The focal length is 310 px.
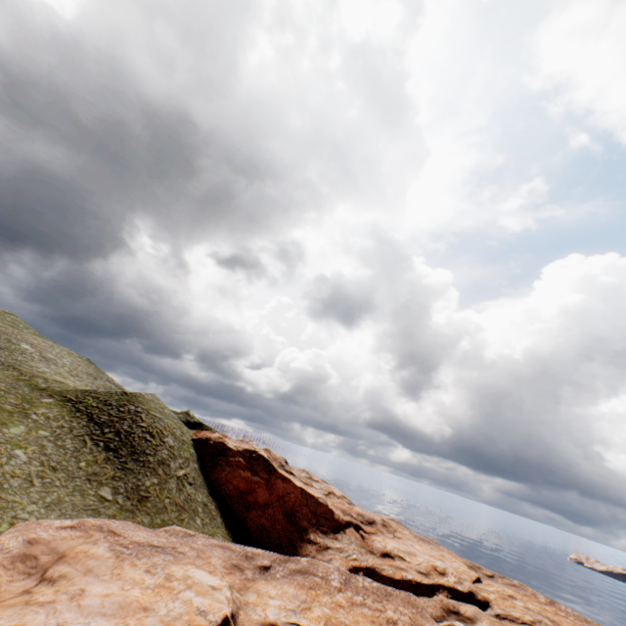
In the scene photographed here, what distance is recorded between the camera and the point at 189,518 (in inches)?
1247

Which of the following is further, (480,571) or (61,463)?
(480,571)

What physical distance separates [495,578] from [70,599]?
66.0 m

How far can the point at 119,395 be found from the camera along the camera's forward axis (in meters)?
41.0

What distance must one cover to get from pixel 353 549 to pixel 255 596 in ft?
76.8

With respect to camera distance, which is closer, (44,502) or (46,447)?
(44,502)

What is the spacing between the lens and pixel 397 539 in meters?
50.9

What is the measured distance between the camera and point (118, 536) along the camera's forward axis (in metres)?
22.3

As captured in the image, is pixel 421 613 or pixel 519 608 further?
pixel 519 608

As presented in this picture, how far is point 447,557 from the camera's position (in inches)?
2012

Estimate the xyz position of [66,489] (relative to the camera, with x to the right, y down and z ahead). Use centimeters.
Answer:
(-2039, 1458, 2584)

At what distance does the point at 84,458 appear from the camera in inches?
1196

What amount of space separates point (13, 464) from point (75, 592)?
13.8m

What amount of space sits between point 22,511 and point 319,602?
22.5 meters

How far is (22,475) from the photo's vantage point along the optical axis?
24344 mm

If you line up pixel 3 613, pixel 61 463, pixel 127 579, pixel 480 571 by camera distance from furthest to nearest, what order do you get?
1. pixel 480 571
2. pixel 61 463
3. pixel 127 579
4. pixel 3 613

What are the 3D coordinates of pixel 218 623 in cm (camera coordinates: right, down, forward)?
(-530, 1743, 1756)

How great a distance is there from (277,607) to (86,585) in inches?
505

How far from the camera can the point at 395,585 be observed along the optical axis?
36312 mm

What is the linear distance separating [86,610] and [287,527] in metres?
27.3

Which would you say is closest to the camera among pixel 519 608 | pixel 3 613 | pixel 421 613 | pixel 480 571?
pixel 3 613

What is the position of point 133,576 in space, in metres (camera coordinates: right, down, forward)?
(-11.09, 16.29, 19.34)

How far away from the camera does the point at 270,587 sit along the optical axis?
2462 cm
